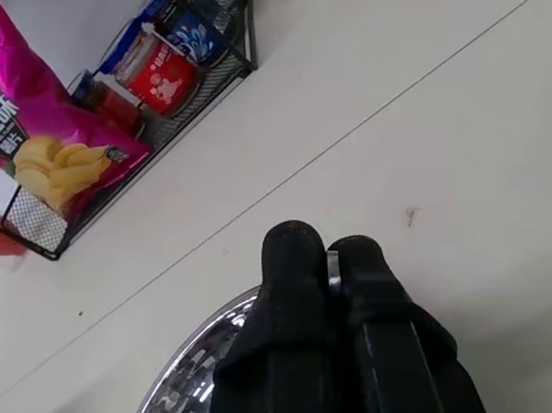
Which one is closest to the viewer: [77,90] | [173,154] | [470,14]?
[470,14]

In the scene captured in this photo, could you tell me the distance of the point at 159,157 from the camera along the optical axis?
0.45 m

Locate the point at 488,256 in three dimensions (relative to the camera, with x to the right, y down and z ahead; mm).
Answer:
(63, 15, 150)

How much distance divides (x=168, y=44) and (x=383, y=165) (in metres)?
0.31

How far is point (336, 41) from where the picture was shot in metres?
0.32

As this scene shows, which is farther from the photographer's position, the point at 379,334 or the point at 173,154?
the point at 173,154

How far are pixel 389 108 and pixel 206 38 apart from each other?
0.880 ft

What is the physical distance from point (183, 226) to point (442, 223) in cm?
19.9

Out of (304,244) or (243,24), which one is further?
(243,24)

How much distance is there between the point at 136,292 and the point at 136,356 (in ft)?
0.19

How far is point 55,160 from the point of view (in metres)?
0.46

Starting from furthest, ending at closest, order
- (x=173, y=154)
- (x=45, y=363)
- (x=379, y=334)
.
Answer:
1. (x=173, y=154)
2. (x=45, y=363)
3. (x=379, y=334)

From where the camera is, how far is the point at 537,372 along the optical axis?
119 mm

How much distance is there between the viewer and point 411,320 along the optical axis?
7.0cm

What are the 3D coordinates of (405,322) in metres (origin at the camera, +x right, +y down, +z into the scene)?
(0.018, 0.016, 0.069)

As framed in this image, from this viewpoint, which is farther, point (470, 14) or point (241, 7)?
point (241, 7)

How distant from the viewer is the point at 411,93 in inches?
9.20

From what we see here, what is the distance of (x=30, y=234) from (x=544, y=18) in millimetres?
484

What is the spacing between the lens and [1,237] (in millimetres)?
614

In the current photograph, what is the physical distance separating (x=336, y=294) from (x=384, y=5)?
264 millimetres

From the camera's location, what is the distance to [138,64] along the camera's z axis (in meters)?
0.45

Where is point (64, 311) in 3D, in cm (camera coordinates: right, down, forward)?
(-17.3, 8.6, 40.8)

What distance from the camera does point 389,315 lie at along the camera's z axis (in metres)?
0.07
